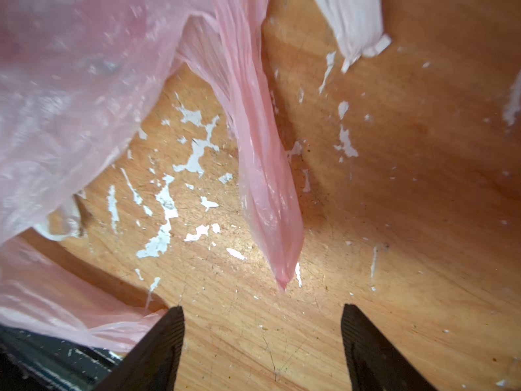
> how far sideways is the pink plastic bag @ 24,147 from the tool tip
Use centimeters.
Left 17.8 cm.
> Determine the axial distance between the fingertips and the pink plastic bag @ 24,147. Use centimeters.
9.5 cm.
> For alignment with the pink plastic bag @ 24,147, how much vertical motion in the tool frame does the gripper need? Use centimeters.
Up 4.3 cm.
